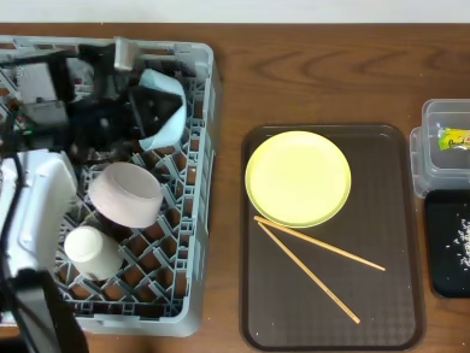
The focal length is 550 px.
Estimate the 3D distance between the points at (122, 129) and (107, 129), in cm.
2.1
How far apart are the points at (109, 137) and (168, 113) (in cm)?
10.1
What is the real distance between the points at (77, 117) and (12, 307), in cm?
28.6
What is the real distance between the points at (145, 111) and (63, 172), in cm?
19.4
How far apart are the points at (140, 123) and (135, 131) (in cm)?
2.2
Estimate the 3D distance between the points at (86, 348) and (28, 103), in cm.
29.3
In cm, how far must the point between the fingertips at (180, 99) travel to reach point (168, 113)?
3.6
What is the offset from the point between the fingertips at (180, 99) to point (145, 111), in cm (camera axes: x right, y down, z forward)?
-3.7, 2.9, -6.1
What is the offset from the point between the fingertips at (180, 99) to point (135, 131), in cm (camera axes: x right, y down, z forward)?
-4.6, 5.8, -7.5
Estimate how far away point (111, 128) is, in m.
0.696
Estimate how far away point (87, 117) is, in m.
0.679
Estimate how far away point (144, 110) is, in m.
0.727
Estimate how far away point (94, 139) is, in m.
0.687
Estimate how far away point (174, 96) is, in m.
0.774
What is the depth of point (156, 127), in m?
0.743
